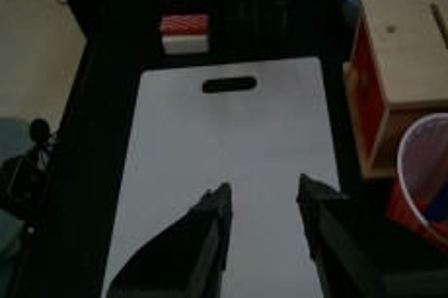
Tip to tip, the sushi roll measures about 7.4 centimetres.
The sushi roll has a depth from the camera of 47.5 centimetres.
